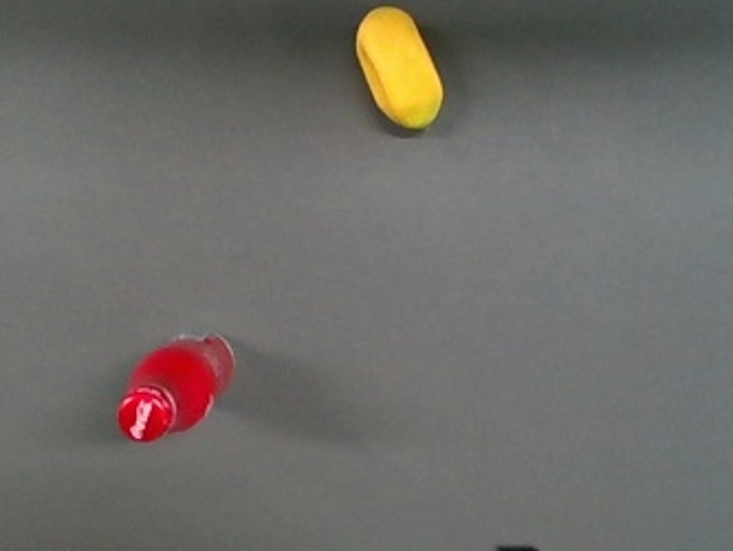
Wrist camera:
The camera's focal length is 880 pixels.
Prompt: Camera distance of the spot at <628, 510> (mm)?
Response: 646 millimeters

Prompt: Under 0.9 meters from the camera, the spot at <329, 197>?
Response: yes

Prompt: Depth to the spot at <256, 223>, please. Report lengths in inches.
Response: 24.6 inches

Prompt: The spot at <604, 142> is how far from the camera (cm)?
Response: 62.7 centimeters

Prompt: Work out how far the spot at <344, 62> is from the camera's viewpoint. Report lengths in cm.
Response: 62.0 centimeters

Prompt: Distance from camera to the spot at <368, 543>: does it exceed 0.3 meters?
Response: yes

